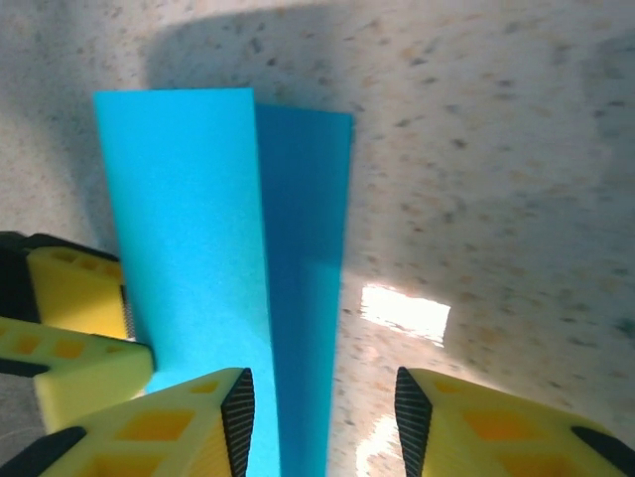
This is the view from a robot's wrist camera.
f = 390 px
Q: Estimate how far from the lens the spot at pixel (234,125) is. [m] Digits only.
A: 0.087
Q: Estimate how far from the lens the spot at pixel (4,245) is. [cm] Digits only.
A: 16.4
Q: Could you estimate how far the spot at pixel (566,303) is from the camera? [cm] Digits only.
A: 7.9
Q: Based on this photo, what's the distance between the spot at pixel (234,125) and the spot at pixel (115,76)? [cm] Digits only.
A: 10.5
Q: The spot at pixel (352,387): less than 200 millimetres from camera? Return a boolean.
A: true
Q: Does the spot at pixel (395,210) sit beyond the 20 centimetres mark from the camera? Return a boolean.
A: false
